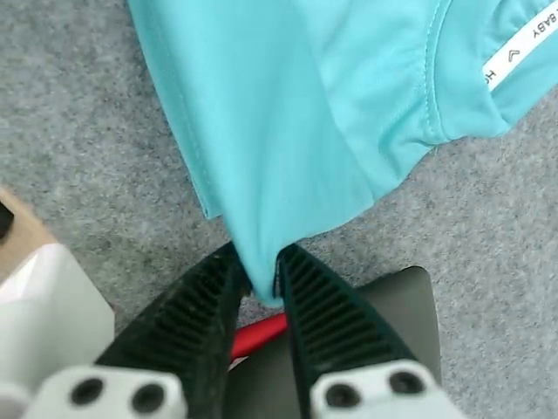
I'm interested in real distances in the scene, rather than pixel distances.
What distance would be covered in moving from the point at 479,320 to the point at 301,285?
0.782ft

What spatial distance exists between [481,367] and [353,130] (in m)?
0.238

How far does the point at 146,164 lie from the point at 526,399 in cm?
39.2

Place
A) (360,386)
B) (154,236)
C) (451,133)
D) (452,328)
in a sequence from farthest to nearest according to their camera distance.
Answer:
(452,328)
(451,133)
(154,236)
(360,386)

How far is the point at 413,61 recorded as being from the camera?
0.646 ft

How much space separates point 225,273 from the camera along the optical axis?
11.6cm

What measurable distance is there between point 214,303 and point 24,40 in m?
0.117

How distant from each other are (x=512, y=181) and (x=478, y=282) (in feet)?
0.238

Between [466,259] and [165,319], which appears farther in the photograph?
[466,259]

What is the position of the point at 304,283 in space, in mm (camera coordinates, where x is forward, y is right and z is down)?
(111, 8, 22)

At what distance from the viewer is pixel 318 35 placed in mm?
175

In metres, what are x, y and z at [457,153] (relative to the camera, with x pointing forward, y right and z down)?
(0.228, 0.105, -0.029)

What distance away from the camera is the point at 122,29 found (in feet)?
0.492

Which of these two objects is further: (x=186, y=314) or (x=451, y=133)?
(x=451, y=133)

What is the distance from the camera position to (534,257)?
0.287 metres

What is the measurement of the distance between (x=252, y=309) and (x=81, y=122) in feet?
0.410

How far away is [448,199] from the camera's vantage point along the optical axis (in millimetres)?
238

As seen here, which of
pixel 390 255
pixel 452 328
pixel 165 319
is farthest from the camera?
pixel 452 328

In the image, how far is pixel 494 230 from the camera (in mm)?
261

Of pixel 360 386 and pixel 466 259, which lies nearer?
pixel 360 386

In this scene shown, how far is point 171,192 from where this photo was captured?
17.7cm

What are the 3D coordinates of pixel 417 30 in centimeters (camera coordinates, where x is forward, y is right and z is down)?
(19.3, 6.9, -8.4)

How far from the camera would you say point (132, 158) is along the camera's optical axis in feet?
0.547
